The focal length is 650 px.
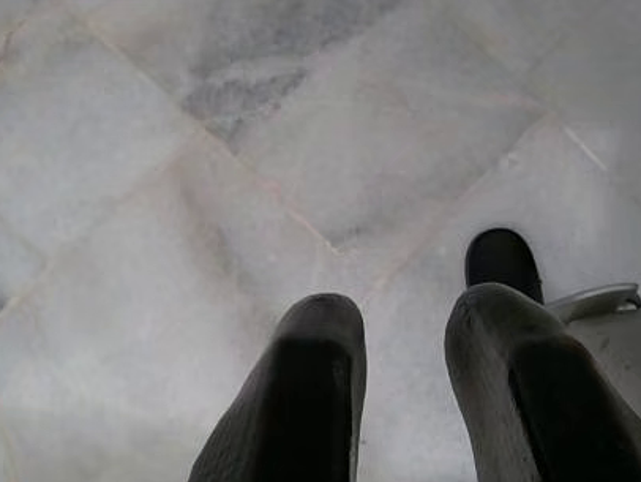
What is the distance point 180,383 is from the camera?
73.1 centimetres

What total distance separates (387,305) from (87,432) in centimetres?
38.3

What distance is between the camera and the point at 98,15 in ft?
2.389

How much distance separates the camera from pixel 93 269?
2.442 feet

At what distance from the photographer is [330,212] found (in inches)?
27.00

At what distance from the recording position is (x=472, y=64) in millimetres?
651

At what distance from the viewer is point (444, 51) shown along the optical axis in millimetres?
656

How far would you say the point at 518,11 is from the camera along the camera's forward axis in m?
0.640

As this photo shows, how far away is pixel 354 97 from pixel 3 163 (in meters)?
0.410

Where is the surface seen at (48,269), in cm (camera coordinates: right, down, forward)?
(-31.2, 3.3, 75.6)

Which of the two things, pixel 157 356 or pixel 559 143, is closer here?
pixel 559 143

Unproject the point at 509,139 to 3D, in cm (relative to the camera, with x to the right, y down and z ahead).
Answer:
(19.2, -10.2, 64.6)

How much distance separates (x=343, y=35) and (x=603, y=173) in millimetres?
301

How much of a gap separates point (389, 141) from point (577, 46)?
208mm

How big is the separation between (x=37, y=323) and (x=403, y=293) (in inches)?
16.81

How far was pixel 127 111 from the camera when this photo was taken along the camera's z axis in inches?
28.61

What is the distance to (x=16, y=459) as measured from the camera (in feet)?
2.541

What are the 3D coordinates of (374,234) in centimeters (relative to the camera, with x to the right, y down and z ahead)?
(5.8, -0.6, 67.7)

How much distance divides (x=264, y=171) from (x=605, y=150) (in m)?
0.352

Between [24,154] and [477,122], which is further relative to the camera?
[24,154]

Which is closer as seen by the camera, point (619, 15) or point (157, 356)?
point (619, 15)
